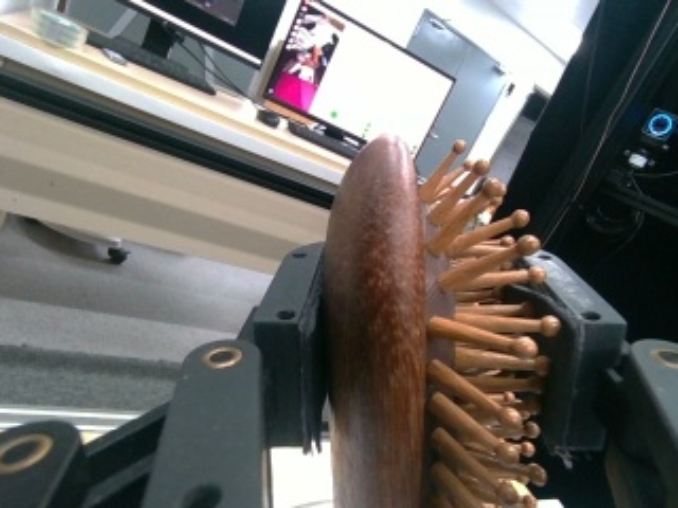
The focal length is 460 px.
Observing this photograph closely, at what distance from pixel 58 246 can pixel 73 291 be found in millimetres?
278

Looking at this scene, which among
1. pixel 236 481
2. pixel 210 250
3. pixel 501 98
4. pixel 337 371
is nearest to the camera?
pixel 236 481

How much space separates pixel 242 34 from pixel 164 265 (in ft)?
3.114

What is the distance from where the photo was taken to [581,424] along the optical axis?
3.10 inches

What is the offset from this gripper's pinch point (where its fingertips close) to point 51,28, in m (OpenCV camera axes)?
(-0.630, -0.491, 0.912)

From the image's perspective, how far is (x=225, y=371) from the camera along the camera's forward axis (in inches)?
2.79

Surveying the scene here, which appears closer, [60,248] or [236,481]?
[236,481]

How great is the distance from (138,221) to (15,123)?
341 millimetres

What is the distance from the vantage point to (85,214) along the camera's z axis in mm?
1231

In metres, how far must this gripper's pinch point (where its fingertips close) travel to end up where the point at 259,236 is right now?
1.326

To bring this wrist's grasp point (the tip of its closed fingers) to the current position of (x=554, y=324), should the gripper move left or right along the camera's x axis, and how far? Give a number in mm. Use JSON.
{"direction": "right", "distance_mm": 21}

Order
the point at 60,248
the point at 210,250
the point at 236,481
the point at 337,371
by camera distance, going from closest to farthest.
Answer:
the point at 236,481 < the point at 337,371 < the point at 210,250 < the point at 60,248

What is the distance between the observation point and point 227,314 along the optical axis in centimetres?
180.3

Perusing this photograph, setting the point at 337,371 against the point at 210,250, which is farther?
the point at 210,250

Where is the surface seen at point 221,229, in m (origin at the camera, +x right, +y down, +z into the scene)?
(-0.338, -0.071, 1.365)

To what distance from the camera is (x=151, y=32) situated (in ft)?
4.886

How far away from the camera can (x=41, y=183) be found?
45.62 inches

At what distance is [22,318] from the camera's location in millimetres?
1320

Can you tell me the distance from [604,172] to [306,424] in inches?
56.44

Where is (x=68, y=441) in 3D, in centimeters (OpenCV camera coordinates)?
(-3.3, 2.3, 5.9)

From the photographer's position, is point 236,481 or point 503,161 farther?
point 503,161

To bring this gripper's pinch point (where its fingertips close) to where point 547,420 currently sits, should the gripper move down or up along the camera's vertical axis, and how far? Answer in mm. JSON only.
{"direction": "down", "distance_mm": 24}

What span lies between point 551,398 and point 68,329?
60.07 inches

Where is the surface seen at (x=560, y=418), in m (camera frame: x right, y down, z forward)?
(0.040, 0.030, 0.080)

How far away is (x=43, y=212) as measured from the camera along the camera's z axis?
3.918 feet

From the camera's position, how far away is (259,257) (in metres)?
1.453

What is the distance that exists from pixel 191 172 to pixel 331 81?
24.93 inches
